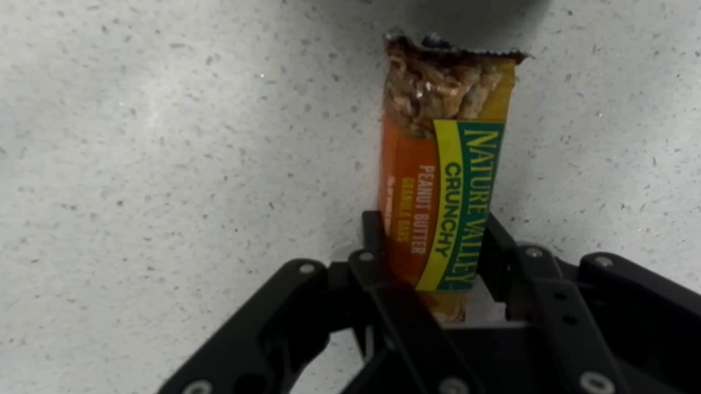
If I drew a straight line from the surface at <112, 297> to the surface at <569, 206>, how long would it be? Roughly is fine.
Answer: 204 mm
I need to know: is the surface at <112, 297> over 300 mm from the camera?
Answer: no
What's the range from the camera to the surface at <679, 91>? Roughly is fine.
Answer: 170 mm
